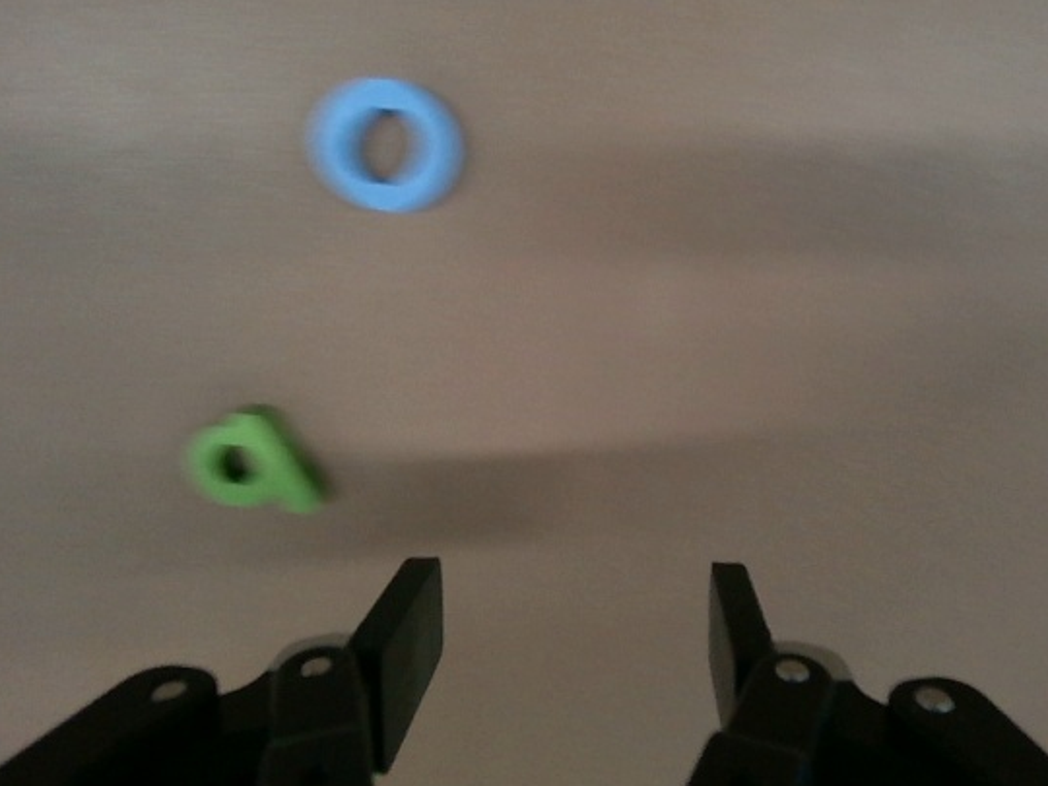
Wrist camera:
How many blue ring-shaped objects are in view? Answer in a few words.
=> Just one.
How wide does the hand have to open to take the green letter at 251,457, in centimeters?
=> 2.7
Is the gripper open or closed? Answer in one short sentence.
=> The gripper is open.
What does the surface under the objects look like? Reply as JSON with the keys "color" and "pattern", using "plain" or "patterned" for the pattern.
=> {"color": "beige-brown", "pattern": "plain"}
